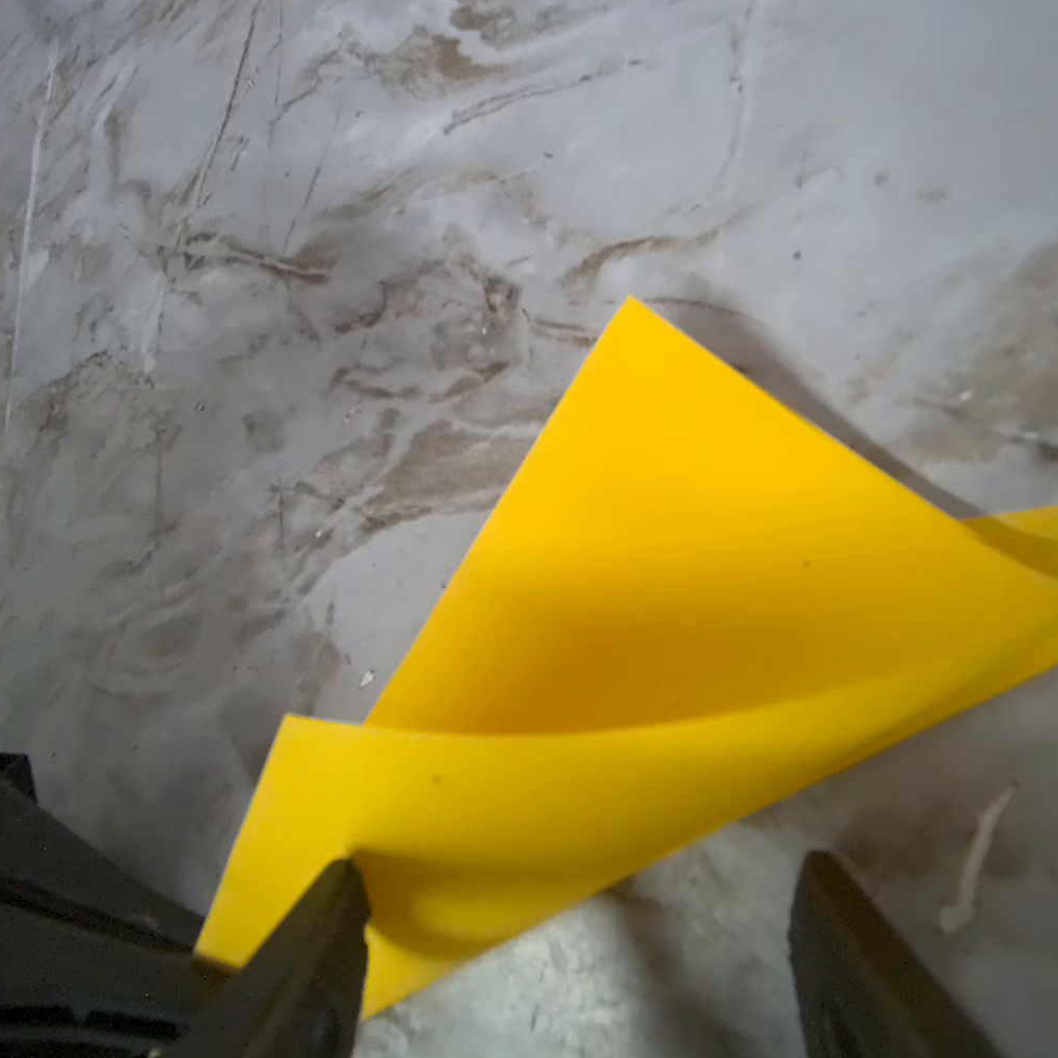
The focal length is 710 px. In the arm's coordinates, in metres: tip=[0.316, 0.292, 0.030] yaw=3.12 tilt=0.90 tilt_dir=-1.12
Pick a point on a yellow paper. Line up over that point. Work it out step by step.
Yellow paper: at (711, 615)
Where the gripper would land: (582, 891)
Gap right in the picture ≈ 0.017 m
Gap up in the picture ≈ 0.035 m
Picture right, in the arm's axes = (cos(yaw), sin(yaw)) = (cos(3.12), sin(3.12)) = (-1.000, 0.022)
Picture up, in the arm's axes = (-sin(yaw), cos(yaw)) = (-0.022, -1.000)
Move = gap right × picture right + gap up × picture up = 0.017 × (-1.000, 0.022) + 0.035 × (-0.022, -1.000) = (-0.018, -0.035) m
New position = tip + move = (0.316, 0.292) + (-0.018, -0.035) = (0.298, 0.257) m
Distance to move = √((-0.018)² + (-0.035)²) = 0.039 m
Lined up to begin with (within 0.02 m)? 0.039 ≥ 0.02, so no
